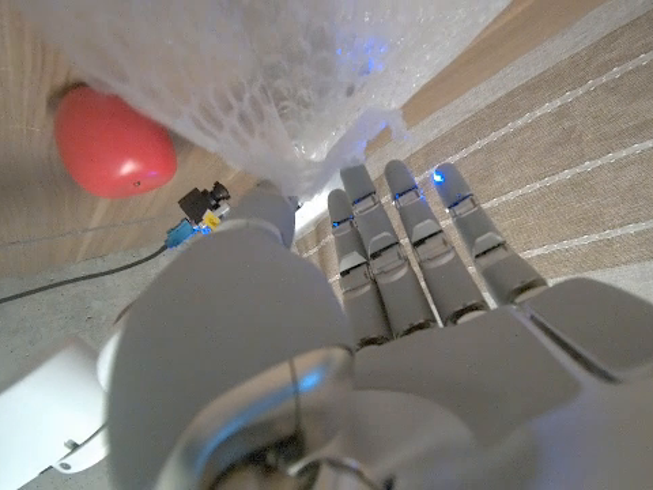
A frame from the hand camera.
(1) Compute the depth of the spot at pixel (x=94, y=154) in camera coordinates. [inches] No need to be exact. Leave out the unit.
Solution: 9
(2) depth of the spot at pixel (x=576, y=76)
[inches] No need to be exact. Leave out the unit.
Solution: 18
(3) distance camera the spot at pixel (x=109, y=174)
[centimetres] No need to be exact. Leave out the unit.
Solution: 24
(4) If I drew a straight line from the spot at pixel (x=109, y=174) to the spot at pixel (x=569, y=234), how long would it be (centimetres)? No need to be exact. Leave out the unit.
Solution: 64
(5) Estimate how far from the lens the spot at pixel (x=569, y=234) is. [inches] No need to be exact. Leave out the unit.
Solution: 19
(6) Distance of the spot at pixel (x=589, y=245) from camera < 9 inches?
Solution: No.
